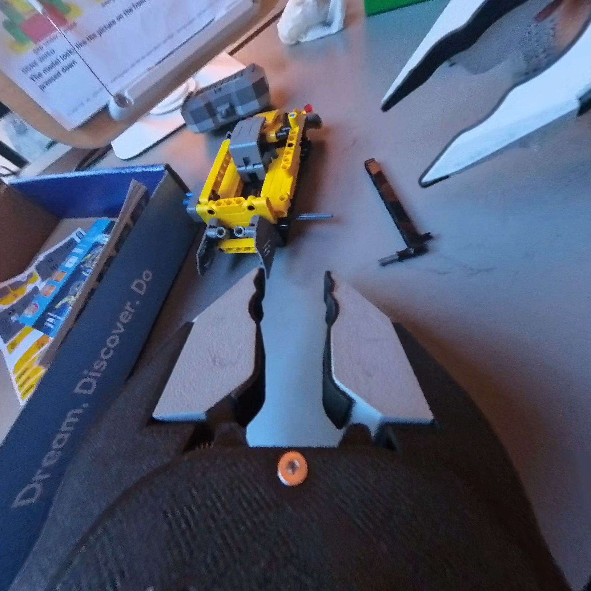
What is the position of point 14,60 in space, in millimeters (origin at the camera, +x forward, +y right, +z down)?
(214, -242, -203)

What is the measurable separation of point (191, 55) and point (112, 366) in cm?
31.5

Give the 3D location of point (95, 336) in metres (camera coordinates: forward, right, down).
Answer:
(0.161, -0.130, 0.026)

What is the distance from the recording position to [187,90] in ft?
1.20

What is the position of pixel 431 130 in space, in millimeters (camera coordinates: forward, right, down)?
(214, 117, -142)

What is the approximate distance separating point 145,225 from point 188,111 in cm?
18.0

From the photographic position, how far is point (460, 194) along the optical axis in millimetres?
182

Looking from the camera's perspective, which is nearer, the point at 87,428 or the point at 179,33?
the point at 87,428

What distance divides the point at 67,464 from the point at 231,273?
0.16 m

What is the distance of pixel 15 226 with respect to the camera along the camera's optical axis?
28.1 centimetres

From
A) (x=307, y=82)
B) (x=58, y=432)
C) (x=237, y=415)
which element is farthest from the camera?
(x=307, y=82)

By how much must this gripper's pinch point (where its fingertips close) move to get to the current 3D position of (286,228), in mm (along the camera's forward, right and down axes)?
(36, -6, -36)

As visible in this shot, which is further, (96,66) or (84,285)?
(96,66)

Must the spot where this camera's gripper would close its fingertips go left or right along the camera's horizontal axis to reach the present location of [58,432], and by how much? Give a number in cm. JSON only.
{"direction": "left", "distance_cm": 14.2}

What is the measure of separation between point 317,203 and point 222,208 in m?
0.08

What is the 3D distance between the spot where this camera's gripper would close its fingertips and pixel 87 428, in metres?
0.17

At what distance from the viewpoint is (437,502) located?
4.5cm

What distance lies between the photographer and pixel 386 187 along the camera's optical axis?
19.6 cm

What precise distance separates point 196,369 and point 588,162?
0.870ft

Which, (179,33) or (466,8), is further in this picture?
(179,33)

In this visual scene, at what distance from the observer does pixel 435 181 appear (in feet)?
0.49

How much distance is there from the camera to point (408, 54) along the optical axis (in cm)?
26.9

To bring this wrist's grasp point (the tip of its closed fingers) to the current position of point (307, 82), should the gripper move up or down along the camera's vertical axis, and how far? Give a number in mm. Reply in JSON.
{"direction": "up", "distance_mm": 245}

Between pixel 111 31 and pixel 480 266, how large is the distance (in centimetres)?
38.2

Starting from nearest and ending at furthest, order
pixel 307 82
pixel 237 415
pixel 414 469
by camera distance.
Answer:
pixel 414 469
pixel 237 415
pixel 307 82

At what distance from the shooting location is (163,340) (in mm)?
198

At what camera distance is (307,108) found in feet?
0.77
